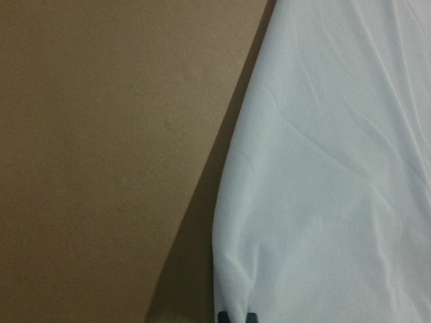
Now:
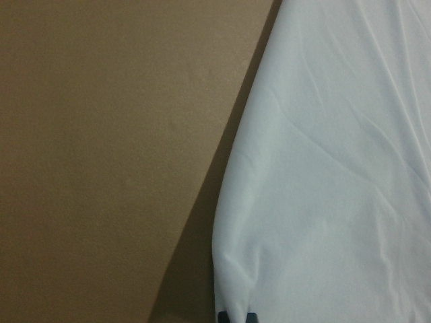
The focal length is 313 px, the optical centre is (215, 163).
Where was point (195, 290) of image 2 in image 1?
[192, 288]
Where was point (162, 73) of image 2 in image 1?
[157, 73]
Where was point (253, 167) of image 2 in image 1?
[249, 165]
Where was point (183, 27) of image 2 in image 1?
[177, 27]
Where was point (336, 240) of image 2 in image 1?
[333, 238]
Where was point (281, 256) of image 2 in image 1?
[277, 254]
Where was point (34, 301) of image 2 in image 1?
[30, 300]
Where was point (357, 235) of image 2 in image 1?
[354, 233]
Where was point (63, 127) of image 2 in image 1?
[58, 127]
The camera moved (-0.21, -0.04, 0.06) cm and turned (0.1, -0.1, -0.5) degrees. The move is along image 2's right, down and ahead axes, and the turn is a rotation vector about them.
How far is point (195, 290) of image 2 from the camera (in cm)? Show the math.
In image 1: (192, 288)
Lens distortion: small
With the camera's turn undone = (192, 288) rotated by (-0.1, 0.1, 0.5) degrees = (191, 288)
Shift in x = 191 - 195 = -4 px, too small to triangulate
Depth by eye ≈ 16.3 cm
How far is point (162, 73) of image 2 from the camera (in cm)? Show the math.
In image 1: (157, 73)
Lens distortion: small
With the camera's turn undone = (157, 73) rotated by (-0.1, 0.1, 0.5) degrees = (158, 73)
Shift in x = 158 - 162 = -4 px, too small to triangulate
Depth by eye ≈ 16.1 cm
